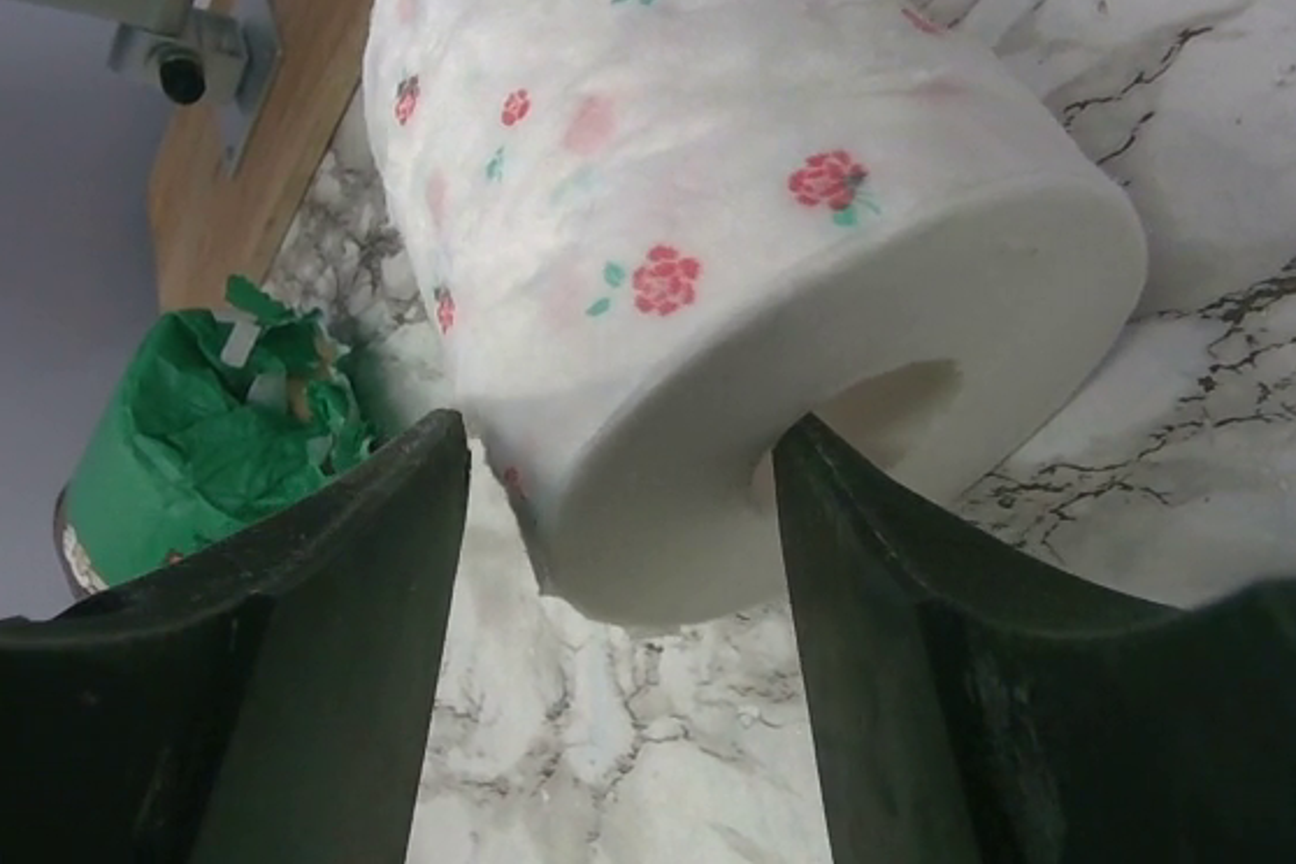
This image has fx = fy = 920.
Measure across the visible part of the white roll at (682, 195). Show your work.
Physical span ~ 9.1 cm
Opposite edges: (439, 327), (966, 42)
Span in pixels = sqrt((966 - 439)**2 + (327 - 42)**2) = 599 px
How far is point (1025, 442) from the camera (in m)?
0.18
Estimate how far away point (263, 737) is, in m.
0.07
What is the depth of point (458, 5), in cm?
15.7
